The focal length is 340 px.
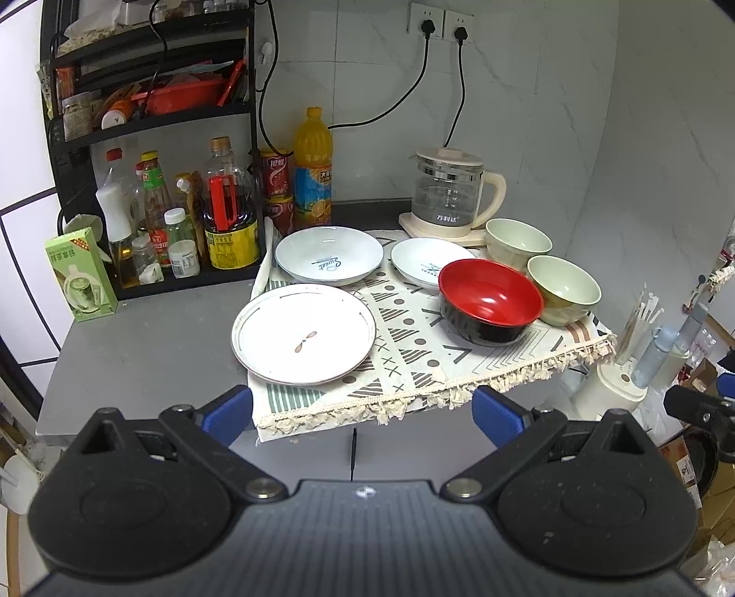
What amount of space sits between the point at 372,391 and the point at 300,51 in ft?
2.119

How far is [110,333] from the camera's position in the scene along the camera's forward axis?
1.519 feet

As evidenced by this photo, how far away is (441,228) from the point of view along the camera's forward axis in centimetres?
69.5

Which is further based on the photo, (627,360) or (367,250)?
(627,360)

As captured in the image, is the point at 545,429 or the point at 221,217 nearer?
the point at 545,429

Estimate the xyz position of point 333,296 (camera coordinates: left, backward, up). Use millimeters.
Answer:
(46, -524, 18)

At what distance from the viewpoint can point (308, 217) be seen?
69.2 centimetres

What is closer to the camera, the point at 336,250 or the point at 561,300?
the point at 561,300

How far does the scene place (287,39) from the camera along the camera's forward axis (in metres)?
0.514

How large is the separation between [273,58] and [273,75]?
0.124 ft

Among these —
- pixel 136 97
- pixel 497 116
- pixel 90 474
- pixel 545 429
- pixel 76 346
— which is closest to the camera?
pixel 90 474

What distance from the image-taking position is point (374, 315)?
0.533 metres

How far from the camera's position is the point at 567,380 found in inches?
41.56

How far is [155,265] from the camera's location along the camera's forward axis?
0.540 meters

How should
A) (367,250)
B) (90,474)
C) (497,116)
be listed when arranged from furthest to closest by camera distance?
1. (497,116)
2. (367,250)
3. (90,474)

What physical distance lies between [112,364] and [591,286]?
820 mm

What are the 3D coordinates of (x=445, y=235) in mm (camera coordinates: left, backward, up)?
(-173, -702, 155)

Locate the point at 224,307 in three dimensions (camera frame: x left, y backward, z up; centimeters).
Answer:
(23.0, -53.5, 0.2)

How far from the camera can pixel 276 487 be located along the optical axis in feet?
0.198

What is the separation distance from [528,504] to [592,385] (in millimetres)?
1010

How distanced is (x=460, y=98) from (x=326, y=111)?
334 mm

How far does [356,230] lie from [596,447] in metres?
0.645

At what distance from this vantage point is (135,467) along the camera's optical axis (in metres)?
0.057
